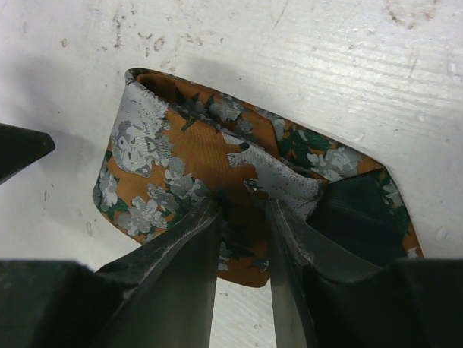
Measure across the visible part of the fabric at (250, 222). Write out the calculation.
Actual size ≈ 8.2 cm
Opposite edges: (227, 279), (291, 122)
Apparent size = √((291 − 227)² + (279 − 122)²) = 170 px
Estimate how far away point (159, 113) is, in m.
0.142
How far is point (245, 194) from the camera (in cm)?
14.2
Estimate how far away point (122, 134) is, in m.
0.151
